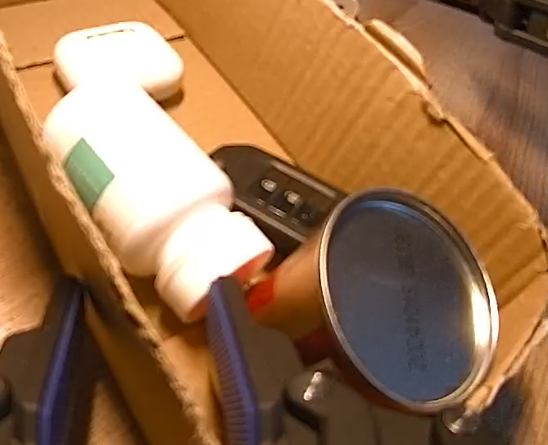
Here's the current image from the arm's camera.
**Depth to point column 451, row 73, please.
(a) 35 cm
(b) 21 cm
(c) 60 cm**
a

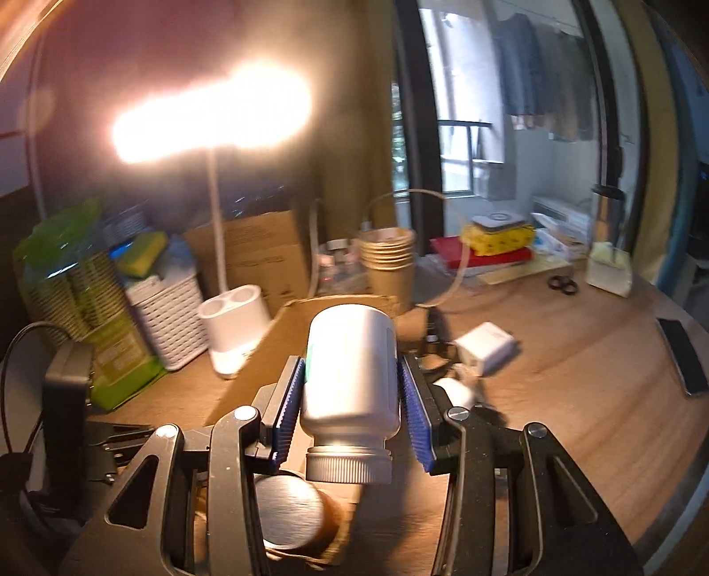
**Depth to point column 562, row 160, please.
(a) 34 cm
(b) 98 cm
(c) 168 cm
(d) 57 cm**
c

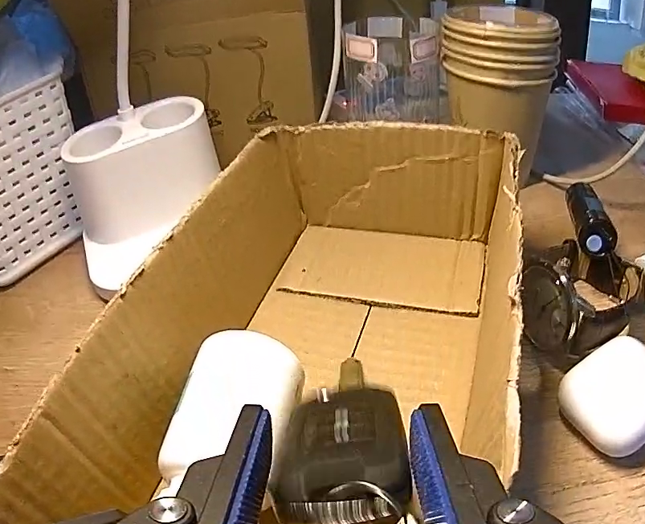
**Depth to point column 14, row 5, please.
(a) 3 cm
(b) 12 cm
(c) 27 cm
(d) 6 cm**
c

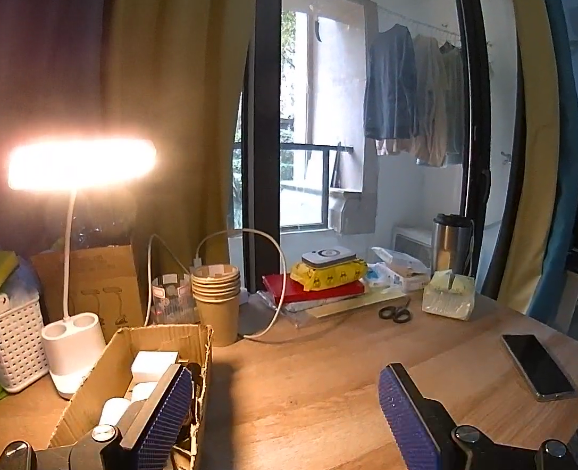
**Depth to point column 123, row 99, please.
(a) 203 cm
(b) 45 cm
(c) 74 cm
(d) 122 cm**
b

